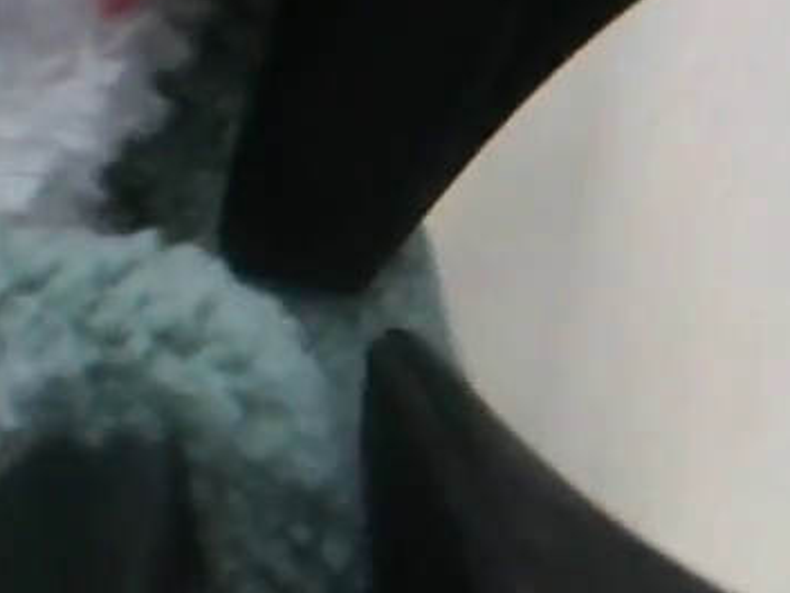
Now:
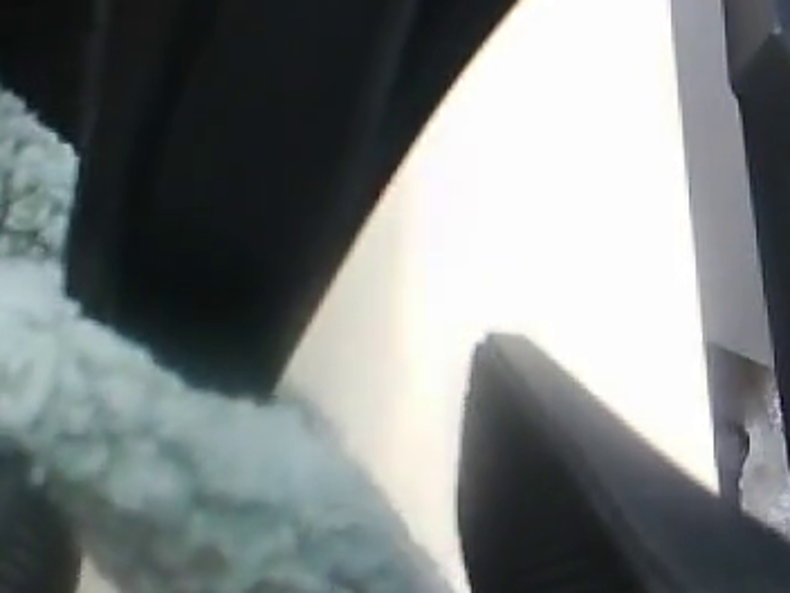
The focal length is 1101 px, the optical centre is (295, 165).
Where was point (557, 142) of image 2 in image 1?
out of view
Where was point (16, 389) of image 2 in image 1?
moved
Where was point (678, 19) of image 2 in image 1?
out of view
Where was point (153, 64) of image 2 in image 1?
moved
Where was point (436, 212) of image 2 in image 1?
[673, 282]
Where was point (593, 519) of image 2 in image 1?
on the gripper
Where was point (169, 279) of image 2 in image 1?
moved
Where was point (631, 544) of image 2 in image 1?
on the gripper
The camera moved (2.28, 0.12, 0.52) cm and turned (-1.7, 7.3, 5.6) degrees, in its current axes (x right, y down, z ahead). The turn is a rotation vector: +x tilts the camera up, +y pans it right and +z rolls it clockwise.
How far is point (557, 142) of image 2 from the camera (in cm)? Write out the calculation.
Same point in image 1: out of view, so can't triangulate
Depth by eye ~ 28.7 cm
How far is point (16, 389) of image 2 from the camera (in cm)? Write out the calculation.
Same point in image 1: it moved, so can't triangulate
Depth by eye ~ 9.1 cm
